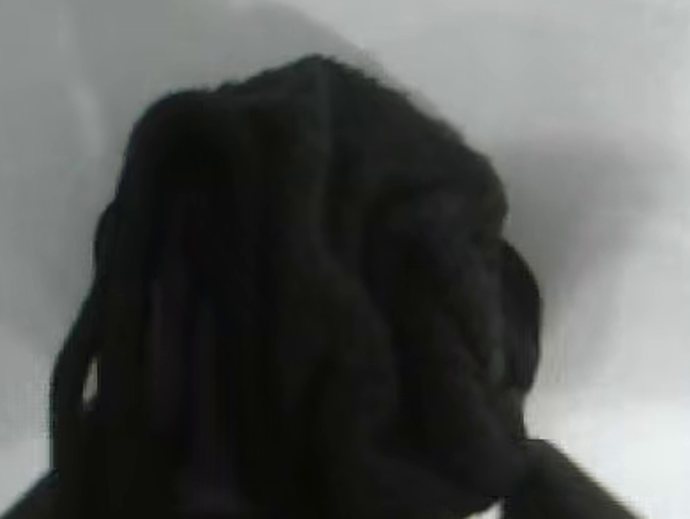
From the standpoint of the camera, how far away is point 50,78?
5.44 inches

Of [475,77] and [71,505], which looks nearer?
[71,505]

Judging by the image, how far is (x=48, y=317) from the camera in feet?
0.49

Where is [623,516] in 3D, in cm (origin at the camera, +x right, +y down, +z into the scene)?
(3.2, 2.9, 10.6)

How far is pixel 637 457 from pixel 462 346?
0.06 metres

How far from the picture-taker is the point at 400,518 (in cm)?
9.9

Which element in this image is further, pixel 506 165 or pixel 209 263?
pixel 506 165

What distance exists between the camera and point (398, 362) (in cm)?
10.1

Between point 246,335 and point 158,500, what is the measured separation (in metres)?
0.02

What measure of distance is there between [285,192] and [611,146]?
0.203 ft

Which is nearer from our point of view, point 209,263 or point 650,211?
point 209,263

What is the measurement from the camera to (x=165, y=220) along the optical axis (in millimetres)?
98

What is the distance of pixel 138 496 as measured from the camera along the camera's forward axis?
9.9cm

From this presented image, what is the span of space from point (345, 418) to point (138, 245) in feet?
0.10

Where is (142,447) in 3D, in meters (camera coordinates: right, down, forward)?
(-0.022, 0.021, 0.099)

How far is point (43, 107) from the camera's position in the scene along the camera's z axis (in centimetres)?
13.9

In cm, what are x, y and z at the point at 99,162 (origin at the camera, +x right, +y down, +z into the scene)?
(-3.9, -1.5, 14.1)

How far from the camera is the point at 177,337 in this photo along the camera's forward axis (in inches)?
3.84

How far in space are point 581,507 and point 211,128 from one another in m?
0.06

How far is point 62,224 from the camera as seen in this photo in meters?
0.14

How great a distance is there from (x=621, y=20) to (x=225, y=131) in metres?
0.07
